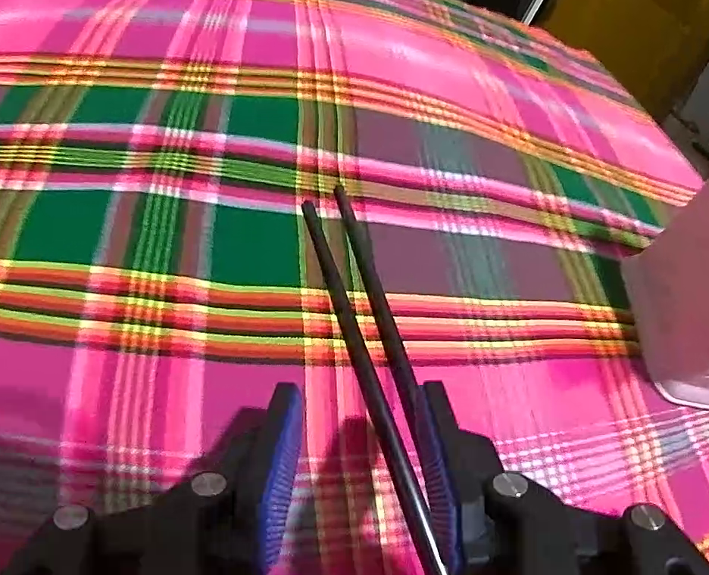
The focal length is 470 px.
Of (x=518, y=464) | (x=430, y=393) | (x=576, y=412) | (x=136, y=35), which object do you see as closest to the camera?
(x=430, y=393)

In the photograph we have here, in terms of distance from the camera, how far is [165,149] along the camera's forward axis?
0.603ft

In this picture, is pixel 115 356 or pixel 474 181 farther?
pixel 474 181

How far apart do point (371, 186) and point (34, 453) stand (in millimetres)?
174

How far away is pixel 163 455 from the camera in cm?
12.2

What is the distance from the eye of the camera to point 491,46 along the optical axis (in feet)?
1.296

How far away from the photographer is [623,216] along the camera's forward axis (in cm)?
28.4

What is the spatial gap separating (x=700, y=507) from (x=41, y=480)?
274 millimetres

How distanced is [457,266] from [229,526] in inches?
6.00

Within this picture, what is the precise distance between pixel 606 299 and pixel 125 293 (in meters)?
0.228

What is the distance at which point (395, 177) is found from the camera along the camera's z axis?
220mm

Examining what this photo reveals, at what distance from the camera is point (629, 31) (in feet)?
4.143

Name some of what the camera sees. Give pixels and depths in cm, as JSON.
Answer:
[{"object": "pink plaid tablecloth", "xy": [59, 209], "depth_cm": 15.2}]

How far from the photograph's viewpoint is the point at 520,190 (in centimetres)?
24.8

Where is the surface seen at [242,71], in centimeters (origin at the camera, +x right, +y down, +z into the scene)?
(-6.1, -11.7, 22.9)

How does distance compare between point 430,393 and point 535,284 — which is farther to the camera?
point 535,284

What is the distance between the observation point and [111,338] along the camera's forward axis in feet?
0.444

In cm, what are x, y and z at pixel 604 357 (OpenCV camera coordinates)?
(12.0, 3.4, 20.0)
